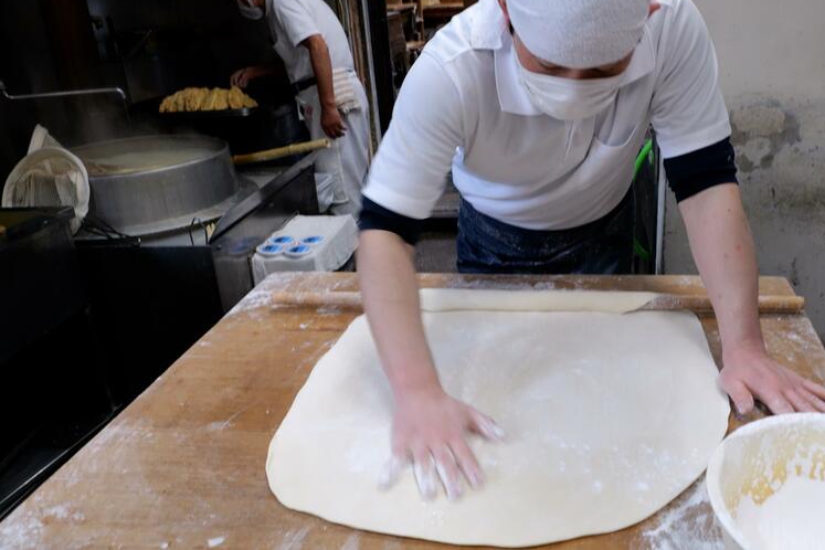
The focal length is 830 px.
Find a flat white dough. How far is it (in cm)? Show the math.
Pixel: (548, 403)
Edges: (270, 456), (720, 390)
Apparent size = √((720 − 270)² + (456 − 390)²) = 455 px
Real size ≈ 59.8 cm
Distance from the camera = focal length × real size / apparent size = 830 × 59.8 / 455 = 109.1 cm
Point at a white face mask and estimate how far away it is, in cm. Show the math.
Pixel: (569, 94)
Edges: (524, 87), (614, 99)
Apparent size = √((614 − 524)² + (99 − 87)²) = 91 px
Real size ≈ 12.3 cm
Distance from the camera = focal length × real size / apparent size = 830 × 12.3 / 91 = 112.2 cm
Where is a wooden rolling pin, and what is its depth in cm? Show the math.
Pixel: (652, 305)
Edges: (272, 300), (802, 305)
Apparent size = √((802 − 272)² + (305 − 300)²) = 530 px
Real size ≈ 86.8 cm
Distance from the camera = focal length × real size / apparent size = 830 × 86.8 / 530 = 135.9 cm
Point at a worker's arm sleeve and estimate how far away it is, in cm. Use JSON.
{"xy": [687, 82], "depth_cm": 124.9}
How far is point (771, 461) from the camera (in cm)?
90.9
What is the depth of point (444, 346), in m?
1.270
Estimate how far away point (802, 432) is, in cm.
91.5
